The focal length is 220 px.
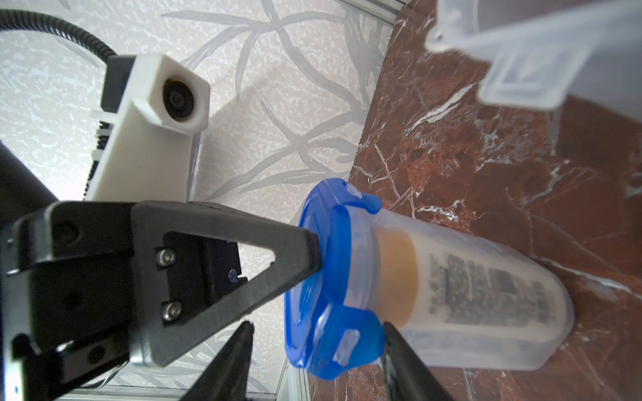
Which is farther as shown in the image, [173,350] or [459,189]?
[459,189]

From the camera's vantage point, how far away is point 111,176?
10.9 cm

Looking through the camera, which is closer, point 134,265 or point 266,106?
point 134,265

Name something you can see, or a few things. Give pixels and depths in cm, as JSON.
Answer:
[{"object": "gold cap", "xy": [398, 280], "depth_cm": 9.4}, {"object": "lid latch", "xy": [350, 341], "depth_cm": 8.4}]

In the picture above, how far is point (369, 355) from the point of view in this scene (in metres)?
0.087

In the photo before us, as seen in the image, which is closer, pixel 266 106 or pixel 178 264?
pixel 178 264

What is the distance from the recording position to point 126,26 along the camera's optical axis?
0.418m

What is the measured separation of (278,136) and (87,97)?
1.218 feet

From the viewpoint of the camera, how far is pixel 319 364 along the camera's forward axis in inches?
3.43

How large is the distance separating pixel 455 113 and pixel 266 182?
0.404 m

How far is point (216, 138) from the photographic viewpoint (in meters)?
0.497

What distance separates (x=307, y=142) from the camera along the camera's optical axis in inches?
20.86

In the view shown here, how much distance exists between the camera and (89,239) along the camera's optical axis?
0.086 meters

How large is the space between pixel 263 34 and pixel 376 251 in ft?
1.680

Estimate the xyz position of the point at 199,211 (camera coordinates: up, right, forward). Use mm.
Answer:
(-4, -49, 97)

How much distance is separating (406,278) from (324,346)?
4.2 centimetres

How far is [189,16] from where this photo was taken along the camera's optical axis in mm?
430

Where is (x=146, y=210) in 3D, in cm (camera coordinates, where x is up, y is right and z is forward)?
(-0.3, -7.3, 9.8)
